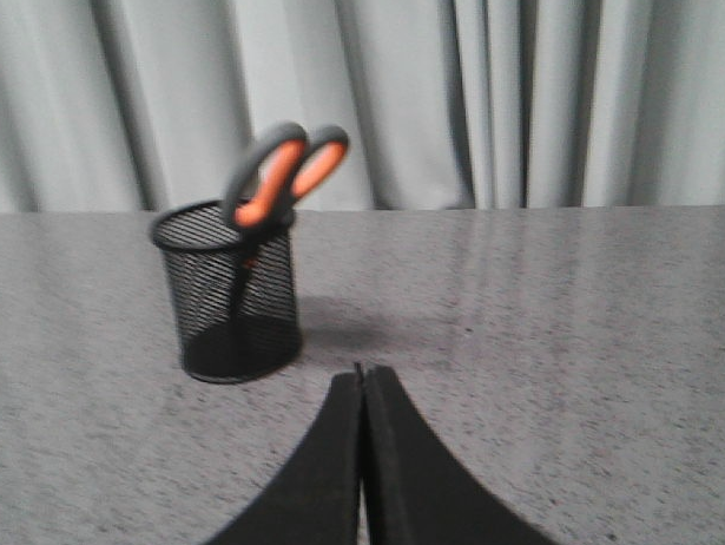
Please tell me the depth of pixel column 573, row 218 as seen from the camera. Give it in mm. 573 mm
Depth reading at pixel column 615, row 168 (mm)? 616 mm
How far off is pixel column 667, row 466 from pixel column 500, row 208 (mm)? 401 mm
What's the distance to pixel column 503, row 151 from the camera position (mm)? 622 mm
I'd like to know the distance between pixel column 573, row 218 and pixel column 615, row 168. Give it in mm. 94 mm
Tell me how far into the scene pixel column 206, row 521 sits, measured from the camera. Give it in mm. 272 mm
How much extra depth does pixel column 500, row 208 have over pixel column 667, row 466 (mm)? 366 mm
Tell me how far into the scene pixel column 567, row 97 sits, measured from the camera. Give it in mm. 604 mm
